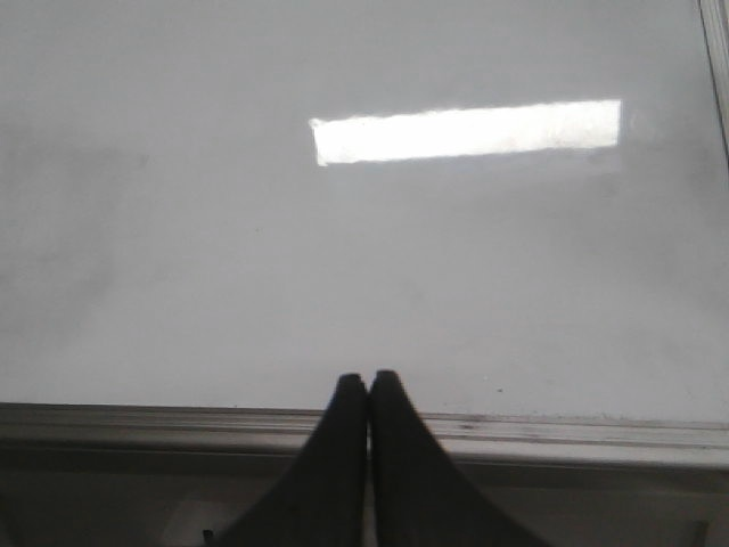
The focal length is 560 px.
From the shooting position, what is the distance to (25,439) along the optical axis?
272 mm

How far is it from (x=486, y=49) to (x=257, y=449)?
237 millimetres

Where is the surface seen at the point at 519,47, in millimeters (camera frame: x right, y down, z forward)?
(81, -116, 303)

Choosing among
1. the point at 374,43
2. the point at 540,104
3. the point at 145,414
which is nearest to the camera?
the point at 145,414

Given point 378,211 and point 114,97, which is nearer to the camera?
point 378,211

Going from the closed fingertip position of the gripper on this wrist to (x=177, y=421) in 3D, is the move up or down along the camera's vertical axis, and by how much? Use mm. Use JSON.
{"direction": "down", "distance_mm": 44}

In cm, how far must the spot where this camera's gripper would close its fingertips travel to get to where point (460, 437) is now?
14.7

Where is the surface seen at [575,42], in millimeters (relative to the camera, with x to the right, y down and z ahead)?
(110, -117, 300)

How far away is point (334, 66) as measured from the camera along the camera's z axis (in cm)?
31.4

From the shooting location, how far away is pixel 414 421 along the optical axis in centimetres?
9.1

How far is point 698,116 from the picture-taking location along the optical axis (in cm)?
28.2

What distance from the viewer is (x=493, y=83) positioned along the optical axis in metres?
0.30

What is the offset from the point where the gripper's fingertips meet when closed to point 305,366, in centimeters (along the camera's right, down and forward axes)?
(-3.1, 1.9, 15.3)

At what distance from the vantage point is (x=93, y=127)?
1.053 ft

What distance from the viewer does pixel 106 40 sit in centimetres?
33.5

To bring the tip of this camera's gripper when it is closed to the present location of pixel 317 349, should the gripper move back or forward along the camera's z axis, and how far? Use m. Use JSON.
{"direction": "forward", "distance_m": 0.154}

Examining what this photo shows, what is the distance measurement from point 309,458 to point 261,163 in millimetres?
243

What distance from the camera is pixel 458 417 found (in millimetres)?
255

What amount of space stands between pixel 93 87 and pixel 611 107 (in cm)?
28.8

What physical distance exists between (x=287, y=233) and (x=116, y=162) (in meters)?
0.11

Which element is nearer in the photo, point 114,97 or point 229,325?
point 229,325

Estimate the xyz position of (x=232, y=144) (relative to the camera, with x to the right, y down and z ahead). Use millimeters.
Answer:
(-75, -65, 308)

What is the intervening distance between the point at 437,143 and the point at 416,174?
0.069ft

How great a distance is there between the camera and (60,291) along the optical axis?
296 millimetres

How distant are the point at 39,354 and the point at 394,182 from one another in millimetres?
202

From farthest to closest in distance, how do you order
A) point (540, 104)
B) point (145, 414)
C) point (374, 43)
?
point (374, 43) → point (540, 104) → point (145, 414)

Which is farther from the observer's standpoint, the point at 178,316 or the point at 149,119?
the point at 149,119
